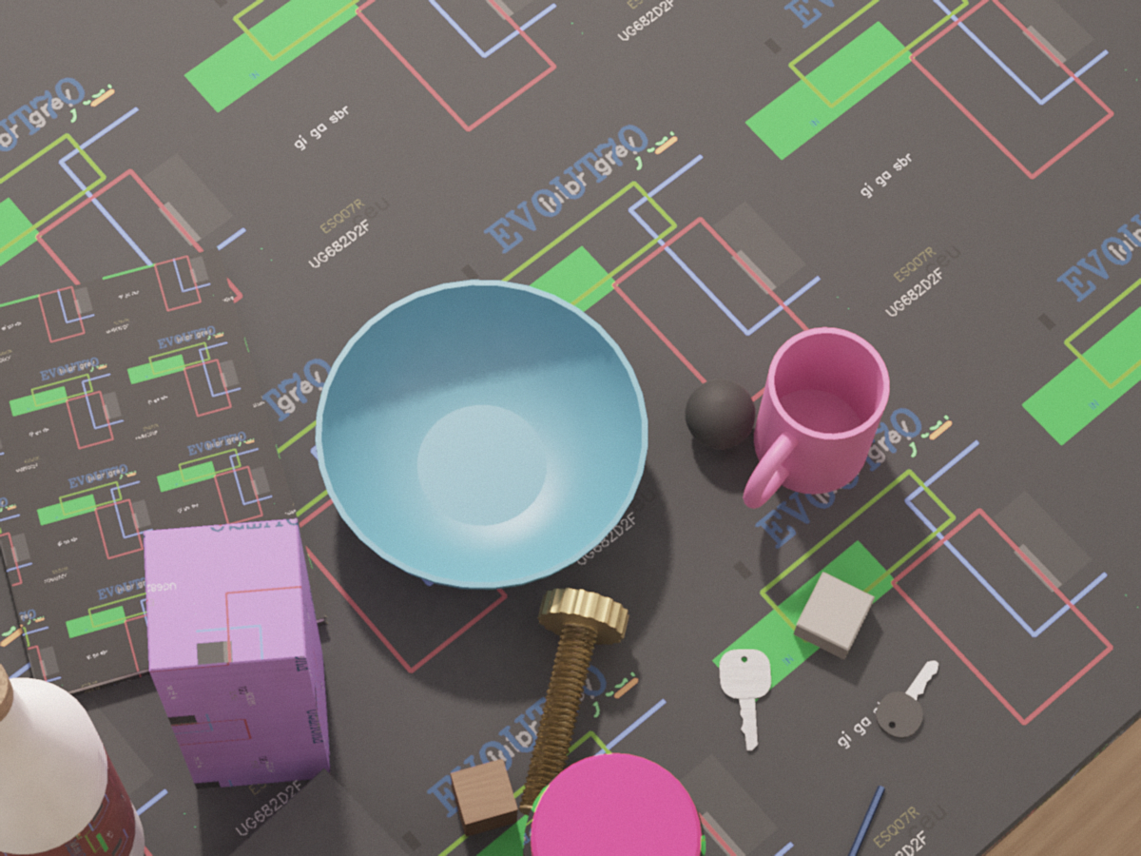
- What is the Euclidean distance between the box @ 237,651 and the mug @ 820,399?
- about 0.43m
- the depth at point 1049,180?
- about 1.58m
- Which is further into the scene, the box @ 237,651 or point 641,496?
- point 641,496
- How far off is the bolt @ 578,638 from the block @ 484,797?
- about 0.10m
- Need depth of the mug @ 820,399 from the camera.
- about 1.52m
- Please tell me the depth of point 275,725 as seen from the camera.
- about 1.33m
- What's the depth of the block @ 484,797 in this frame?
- about 1.40m
